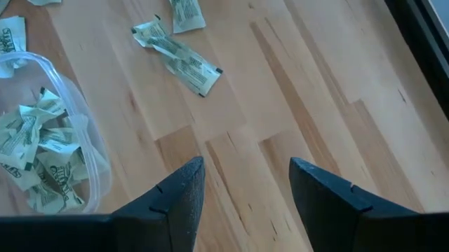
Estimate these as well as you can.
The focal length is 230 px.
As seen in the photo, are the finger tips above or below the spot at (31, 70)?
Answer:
below
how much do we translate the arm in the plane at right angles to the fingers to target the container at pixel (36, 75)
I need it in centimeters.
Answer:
left 19.9, then up 2.5
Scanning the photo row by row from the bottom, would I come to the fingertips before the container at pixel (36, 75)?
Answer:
yep
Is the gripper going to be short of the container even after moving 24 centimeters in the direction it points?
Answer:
nope
